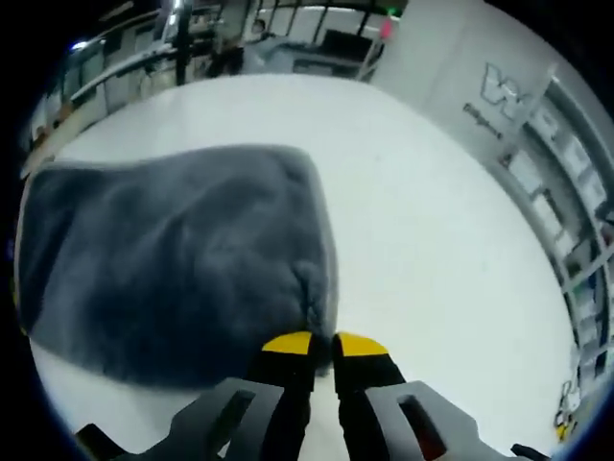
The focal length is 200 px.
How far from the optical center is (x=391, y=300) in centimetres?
16.1

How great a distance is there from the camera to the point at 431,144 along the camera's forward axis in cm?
43.3

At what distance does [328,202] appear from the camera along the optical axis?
0.663 ft

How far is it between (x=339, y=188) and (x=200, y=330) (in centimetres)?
18.8

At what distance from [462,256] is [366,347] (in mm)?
217

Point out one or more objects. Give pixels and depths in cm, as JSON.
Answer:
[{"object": "towel", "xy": [168, 250], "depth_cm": 10.6}, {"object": "table", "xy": [432, 250], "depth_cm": 20.8}]

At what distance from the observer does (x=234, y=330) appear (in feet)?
0.333

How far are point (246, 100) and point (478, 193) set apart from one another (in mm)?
547

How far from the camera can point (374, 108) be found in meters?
0.461

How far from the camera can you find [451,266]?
0.670ft

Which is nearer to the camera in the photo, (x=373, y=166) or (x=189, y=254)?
(x=189, y=254)

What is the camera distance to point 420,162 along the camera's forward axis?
332mm

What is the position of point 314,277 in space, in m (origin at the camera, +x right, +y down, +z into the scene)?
(-0.004, 0.024, 0.128)

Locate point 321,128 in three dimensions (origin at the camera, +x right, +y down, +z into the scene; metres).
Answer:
(0.002, -0.180, 0.294)

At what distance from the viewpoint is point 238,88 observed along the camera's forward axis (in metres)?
0.337

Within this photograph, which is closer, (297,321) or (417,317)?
(297,321)

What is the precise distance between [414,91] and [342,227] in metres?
2.546

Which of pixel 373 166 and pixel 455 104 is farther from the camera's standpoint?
pixel 455 104
